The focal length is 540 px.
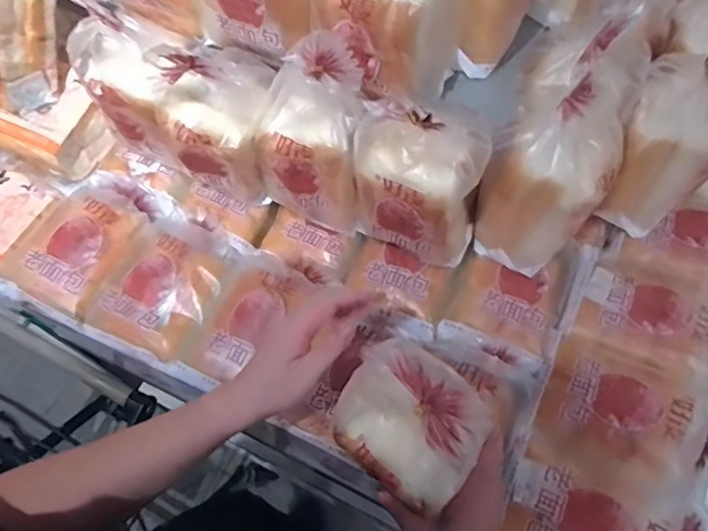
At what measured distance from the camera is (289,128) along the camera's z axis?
2.086ft

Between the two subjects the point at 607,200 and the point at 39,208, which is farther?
the point at 39,208

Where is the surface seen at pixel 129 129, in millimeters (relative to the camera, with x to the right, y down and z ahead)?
(-298, -179, 728)

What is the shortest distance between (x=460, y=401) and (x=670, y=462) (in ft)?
1.168

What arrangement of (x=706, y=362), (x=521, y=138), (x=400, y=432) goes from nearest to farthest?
(x=400, y=432), (x=521, y=138), (x=706, y=362)

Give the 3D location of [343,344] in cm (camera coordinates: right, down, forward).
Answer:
(-0.9, 6.8, 46.4)

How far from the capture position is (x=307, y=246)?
74.0 cm

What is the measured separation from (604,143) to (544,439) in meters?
0.353

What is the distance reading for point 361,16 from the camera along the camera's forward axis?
0.552 meters

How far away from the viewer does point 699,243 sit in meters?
0.720

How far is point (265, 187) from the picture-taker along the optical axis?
0.737 m

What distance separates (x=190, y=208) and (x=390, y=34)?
37.3cm

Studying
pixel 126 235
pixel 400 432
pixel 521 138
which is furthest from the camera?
pixel 126 235

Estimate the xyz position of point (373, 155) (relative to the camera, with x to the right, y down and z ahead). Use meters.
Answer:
(0.022, -0.121, 0.604)

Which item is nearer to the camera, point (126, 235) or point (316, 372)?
point (316, 372)

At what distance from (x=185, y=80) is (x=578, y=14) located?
507 mm

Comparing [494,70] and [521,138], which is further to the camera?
[494,70]

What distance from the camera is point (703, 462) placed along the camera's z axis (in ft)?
1.998

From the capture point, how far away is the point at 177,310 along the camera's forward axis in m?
0.709

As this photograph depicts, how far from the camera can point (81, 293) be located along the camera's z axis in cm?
71.0

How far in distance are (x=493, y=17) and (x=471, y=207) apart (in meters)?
0.224

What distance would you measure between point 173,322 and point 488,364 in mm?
405

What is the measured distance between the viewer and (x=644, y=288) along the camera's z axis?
68.3 centimetres
